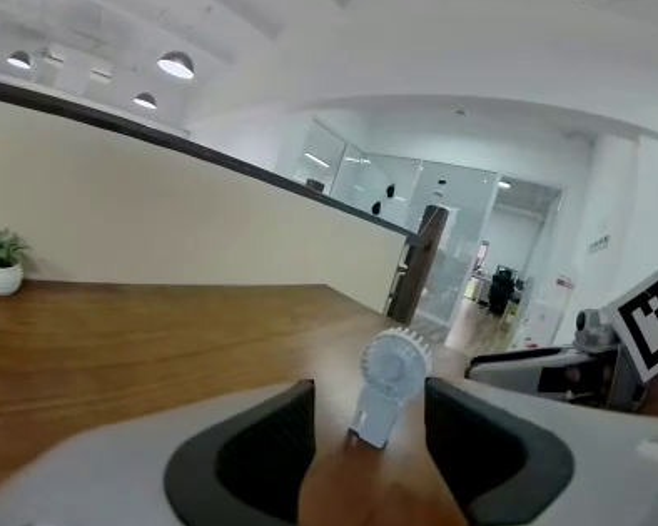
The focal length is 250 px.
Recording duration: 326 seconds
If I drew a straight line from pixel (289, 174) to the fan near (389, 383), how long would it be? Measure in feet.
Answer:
11.9 ft
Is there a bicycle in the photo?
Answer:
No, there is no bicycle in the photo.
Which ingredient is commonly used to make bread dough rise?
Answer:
Yeast
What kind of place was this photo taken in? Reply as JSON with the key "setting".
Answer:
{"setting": "office"}
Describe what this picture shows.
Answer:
Two dark gripper fingers reach toward a small white handheld fan on a wooden desk, with a low partition and glass-walled rooms behind it.
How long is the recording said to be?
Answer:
326 seconds
